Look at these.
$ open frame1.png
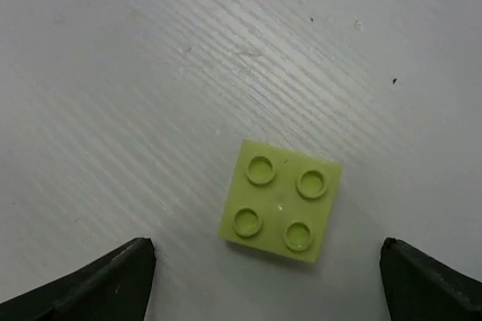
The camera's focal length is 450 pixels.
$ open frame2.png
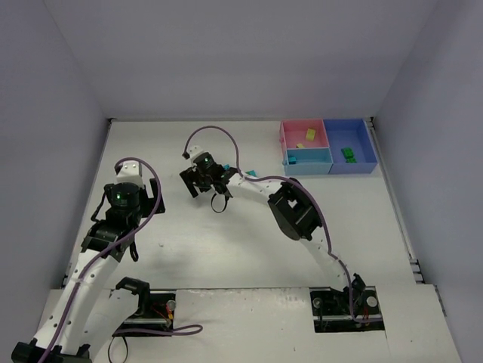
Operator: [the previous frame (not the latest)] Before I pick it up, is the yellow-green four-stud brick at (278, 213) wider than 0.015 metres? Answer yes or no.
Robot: Yes
